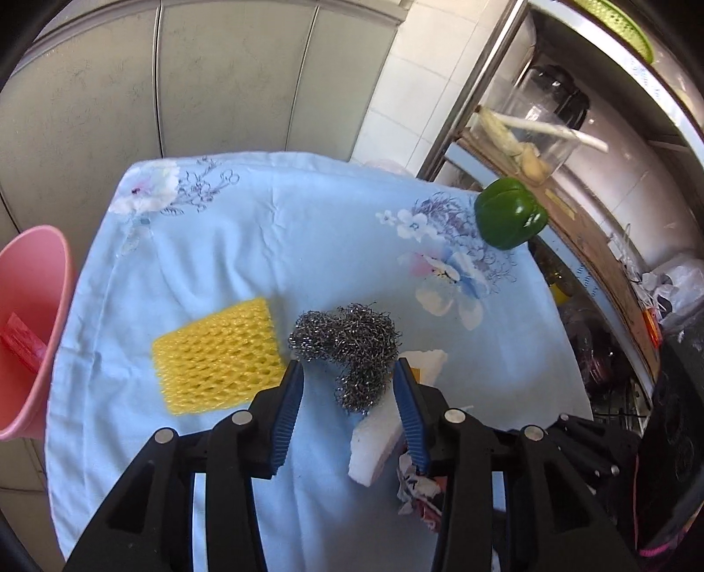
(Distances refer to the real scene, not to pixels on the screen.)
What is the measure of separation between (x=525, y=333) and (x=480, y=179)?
0.317 metres

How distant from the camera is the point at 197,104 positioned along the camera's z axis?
410 mm

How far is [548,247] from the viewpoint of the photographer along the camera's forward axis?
0.398 metres

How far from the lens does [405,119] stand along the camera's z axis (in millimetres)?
804

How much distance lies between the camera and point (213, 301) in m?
0.171

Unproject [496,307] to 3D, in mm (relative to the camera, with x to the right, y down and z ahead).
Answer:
(149, 9, 250)

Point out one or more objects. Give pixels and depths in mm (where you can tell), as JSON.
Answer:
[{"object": "pink bin", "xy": [31, 326]}, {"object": "steel wool", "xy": [348, 348], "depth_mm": 146}]

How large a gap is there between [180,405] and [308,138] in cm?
89.2

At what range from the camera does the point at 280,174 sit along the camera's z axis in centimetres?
24.7

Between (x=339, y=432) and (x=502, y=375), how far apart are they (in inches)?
6.07

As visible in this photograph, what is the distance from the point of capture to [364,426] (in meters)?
0.148

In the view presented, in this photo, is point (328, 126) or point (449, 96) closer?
point (449, 96)

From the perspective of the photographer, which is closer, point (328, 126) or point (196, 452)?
point (196, 452)

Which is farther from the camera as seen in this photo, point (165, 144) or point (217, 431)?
point (165, 144)

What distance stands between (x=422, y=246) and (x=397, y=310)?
0.086 meters

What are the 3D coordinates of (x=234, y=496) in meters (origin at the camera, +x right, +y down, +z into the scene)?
(-0.027, 0.046, 0.047)

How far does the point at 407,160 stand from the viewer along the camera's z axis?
35.80 inches

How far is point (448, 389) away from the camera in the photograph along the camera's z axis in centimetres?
18.8
